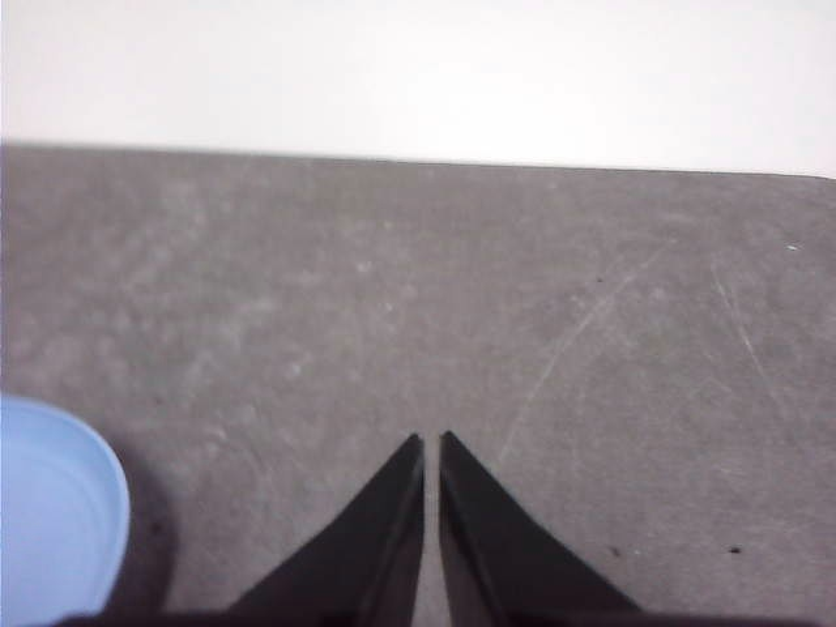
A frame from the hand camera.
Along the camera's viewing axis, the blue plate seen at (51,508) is 0.25m out.
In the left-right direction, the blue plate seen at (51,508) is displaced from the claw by 0.16m to the left.
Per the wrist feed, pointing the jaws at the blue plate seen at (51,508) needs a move down.
